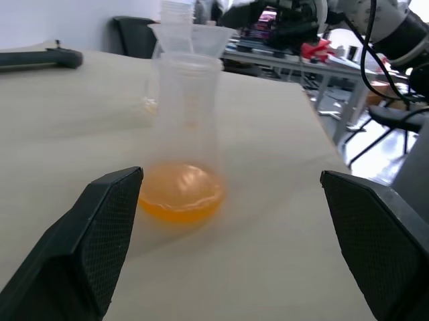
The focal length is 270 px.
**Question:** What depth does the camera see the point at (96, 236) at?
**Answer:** 2.5 inches

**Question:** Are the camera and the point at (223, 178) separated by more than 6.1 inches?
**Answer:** Yes

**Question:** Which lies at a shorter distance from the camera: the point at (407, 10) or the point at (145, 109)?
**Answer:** The point at (407, 10)

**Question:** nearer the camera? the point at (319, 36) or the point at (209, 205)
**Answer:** The point at (209, 205)

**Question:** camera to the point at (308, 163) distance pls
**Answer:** 13.1 inches

